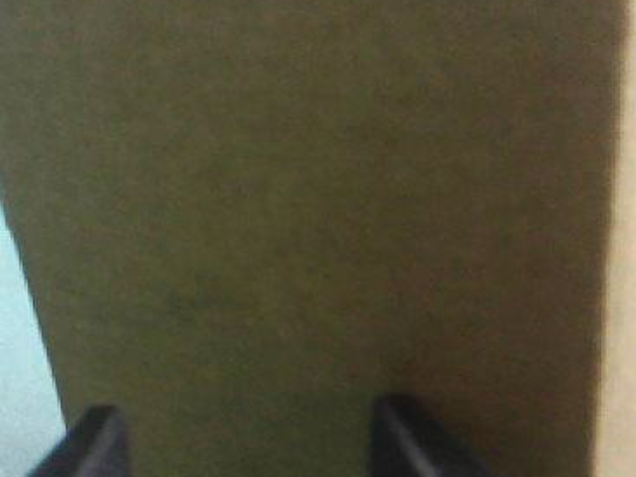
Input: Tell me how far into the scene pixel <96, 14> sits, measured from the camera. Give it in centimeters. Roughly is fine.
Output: 12 cm
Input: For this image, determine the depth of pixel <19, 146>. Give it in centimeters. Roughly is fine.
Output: 14 cm
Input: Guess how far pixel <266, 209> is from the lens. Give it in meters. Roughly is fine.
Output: 0.12 m
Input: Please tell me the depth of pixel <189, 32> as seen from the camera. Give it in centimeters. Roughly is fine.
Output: 11 cm
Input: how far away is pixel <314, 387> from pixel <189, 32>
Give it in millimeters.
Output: 55 mm
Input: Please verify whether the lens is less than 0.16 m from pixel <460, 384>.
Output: yes
